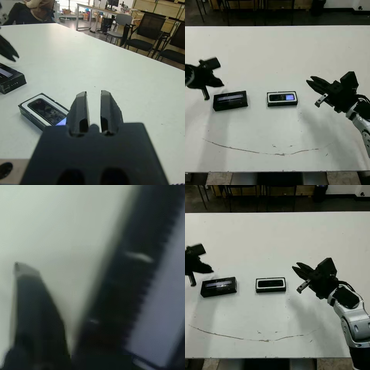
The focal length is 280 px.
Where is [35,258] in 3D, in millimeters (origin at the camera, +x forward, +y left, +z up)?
(121, 24, 9)

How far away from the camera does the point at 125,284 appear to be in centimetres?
11.9

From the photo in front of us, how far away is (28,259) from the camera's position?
0.121 meters

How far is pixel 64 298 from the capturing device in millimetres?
122

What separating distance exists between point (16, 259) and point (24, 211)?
0.83 inches

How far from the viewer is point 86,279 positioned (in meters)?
0.122

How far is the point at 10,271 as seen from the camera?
0.396 feet

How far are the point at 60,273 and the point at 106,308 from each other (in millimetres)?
23

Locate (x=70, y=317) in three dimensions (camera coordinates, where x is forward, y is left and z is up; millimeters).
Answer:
(122, 9, -17)

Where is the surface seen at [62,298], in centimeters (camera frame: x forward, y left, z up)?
(12.2, 1.2, -0.9)

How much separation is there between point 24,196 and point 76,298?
50mm

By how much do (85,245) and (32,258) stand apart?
2.3 cm

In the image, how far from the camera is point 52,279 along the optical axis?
12.2 cm

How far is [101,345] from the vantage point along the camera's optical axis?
120 millimetres

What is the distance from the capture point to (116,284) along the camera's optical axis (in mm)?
119

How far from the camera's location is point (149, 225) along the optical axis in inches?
4.65
